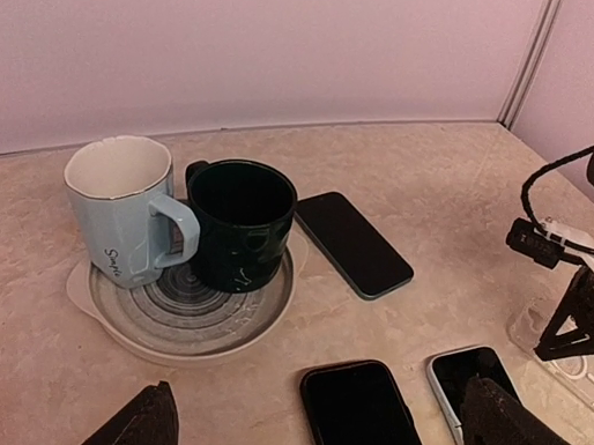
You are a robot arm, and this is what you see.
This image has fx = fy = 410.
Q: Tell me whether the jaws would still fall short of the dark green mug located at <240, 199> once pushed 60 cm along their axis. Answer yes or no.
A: No.
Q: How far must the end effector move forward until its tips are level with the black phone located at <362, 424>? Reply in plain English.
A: Estimated 11.1 cm.
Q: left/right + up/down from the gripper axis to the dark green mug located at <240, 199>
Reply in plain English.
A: It's 6.6 cm to the left and 7.1 cm down in the gripper's frame.
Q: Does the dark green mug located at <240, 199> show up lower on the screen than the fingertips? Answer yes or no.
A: No.
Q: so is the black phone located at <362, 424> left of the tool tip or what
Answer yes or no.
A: No.
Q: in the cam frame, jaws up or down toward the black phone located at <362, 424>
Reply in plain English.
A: The answer is down.
